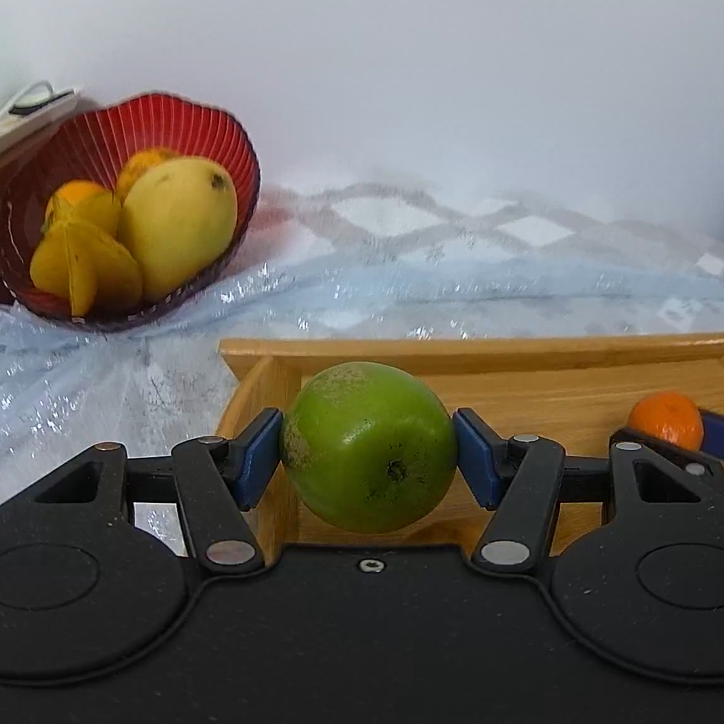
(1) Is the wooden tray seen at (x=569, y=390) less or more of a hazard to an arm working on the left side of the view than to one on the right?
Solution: less
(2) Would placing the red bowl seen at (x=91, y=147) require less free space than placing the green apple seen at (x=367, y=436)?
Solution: no
